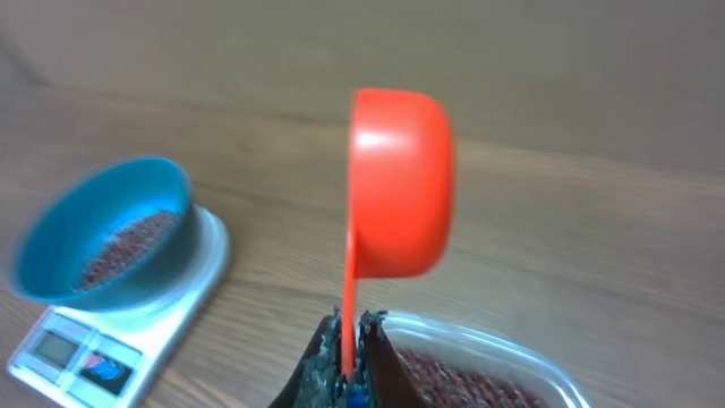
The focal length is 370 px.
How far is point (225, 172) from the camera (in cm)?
52.8
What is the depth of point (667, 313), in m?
0.294
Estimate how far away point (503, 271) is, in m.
0.346
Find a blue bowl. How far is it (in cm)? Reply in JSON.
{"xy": [142, 186], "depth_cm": 41.3}
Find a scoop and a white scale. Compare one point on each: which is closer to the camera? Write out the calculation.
Scoop: at (401, 137), depth ≈ 9.4 cm
White scale: at (88, 355), depth ≈ 34.9 cm
Comparison: 9.4 < 34.9
Closer to the camera: scoop
